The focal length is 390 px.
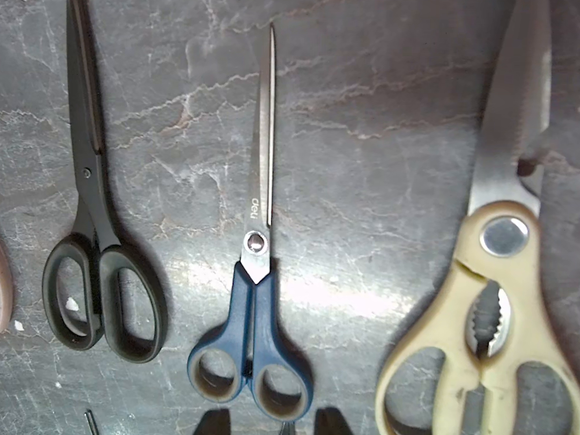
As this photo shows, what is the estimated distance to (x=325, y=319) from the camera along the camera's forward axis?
187mm

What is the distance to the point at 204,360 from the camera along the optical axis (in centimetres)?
21.0

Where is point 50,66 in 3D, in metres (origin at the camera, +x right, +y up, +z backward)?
(-0.112, 0.066, -0.174)

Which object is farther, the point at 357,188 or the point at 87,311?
the point at 87,311

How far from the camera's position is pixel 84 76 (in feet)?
0.542

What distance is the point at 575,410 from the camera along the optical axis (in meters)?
0.167

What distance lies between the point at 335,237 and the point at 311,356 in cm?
6.1

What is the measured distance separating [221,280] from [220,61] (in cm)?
9.6

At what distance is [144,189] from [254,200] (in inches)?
2.25

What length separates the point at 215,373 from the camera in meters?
0.213

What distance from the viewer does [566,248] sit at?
156 mm

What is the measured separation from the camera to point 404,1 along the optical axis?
13.9 cm

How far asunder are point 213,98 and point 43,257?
137 mm

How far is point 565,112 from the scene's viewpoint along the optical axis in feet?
0.463

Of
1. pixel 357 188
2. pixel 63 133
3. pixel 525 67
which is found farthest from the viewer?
pixel 63 133

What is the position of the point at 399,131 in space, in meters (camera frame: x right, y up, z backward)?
(0.042, 0.031, -0.154)

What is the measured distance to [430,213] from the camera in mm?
162

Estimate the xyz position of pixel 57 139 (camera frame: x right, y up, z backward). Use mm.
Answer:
(-116, 36, -186)

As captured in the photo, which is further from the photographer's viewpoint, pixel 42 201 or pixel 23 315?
pixel 23 315

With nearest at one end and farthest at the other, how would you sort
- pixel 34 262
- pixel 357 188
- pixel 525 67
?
1. pixel 525 67
2. pixel 357 188
3. pixel 34 262

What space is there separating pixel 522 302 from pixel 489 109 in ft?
0.227

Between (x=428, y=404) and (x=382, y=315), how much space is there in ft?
0.161
